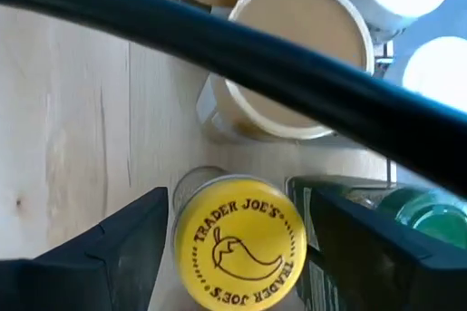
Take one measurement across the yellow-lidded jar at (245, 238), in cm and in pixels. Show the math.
Actual size ≈ 4.6 cm
Endpoints: (172, 238), (306, 238)
Apparent size = 306 - 172 = 134 px
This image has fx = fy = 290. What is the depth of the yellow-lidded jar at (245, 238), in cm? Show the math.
Depth = focal length × actual size / apparent size = 290 × 4.6 / 134 = 10.0 cm
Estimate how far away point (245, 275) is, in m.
0.10
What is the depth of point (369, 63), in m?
0.11
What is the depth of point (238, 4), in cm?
10.1
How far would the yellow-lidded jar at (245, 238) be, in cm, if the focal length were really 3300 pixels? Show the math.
Depth = focal length × actual size / apparent size = 3300 × 4.6 / 134 = 113.3 cm
